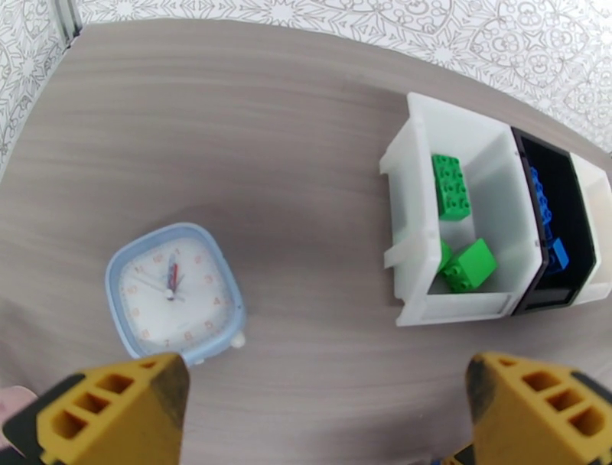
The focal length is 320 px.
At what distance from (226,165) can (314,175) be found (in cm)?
7.9

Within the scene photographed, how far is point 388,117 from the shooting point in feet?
1.09

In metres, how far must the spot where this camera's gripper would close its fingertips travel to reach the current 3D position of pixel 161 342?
0.14

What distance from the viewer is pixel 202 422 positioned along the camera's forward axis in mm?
191

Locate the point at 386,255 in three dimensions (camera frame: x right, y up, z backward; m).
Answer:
(0.056, -0.028, -0.267)

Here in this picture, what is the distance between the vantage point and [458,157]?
1.027 ft

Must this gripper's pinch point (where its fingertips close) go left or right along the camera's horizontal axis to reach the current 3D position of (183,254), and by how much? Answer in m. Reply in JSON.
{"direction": "left", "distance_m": 0.096}

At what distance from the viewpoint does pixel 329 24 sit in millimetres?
375

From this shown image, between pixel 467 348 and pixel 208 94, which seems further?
pixel 208 94

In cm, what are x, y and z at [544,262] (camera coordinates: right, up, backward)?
(19.1, -3.5, -22.0)

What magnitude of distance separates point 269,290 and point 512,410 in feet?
0.66

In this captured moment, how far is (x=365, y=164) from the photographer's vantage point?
0.30m

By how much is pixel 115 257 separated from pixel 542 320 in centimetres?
42.8

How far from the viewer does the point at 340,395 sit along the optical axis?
0.732 ft

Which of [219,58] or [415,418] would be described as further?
[219,58]

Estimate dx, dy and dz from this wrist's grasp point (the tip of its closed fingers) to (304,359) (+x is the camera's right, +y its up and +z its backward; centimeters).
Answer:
(-1.5, -5.7, -13.8)

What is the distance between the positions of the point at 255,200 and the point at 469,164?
230mm

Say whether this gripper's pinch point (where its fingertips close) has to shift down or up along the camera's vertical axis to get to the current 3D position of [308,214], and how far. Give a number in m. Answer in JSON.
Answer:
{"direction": "up", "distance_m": 0.055}

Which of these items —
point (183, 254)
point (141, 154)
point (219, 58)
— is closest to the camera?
point (183, 254)

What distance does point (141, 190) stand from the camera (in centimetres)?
24.3

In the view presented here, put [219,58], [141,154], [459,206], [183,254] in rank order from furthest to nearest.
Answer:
[219,58] > [459,206] > [141,154] > [183,254]

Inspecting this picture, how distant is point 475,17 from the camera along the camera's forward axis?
1.085 feet

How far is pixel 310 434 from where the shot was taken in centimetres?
20.6

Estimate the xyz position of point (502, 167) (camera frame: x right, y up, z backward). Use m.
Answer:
(0.176, 0.053, -0.269)

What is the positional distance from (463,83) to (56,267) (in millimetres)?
537

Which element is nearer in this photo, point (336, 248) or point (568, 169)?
point (336, 248)

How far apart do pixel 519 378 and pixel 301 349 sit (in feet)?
0.61
